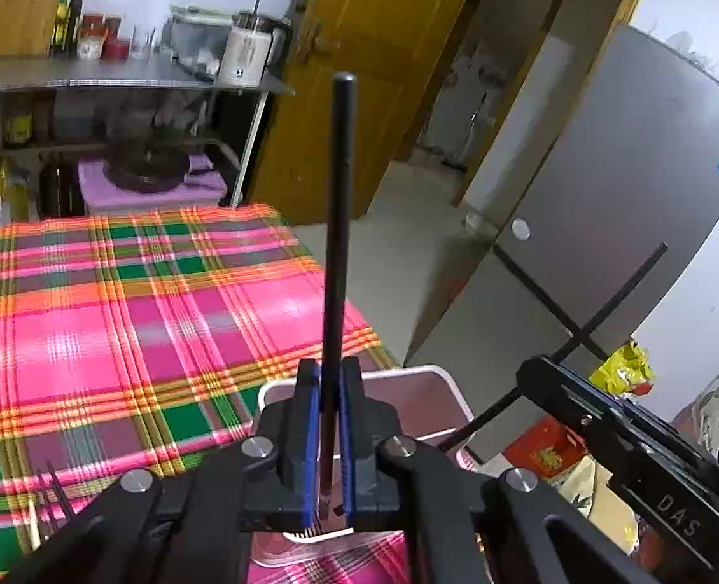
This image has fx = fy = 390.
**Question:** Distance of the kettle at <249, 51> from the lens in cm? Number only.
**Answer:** 100.5

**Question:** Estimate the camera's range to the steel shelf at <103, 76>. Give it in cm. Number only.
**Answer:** 80.4

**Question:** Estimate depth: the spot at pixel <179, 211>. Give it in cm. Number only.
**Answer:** 53.3

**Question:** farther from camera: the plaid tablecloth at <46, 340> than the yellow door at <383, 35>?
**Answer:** no

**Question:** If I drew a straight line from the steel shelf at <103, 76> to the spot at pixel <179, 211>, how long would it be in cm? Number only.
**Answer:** 71.1

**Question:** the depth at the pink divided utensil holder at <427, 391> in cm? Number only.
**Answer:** 29.9

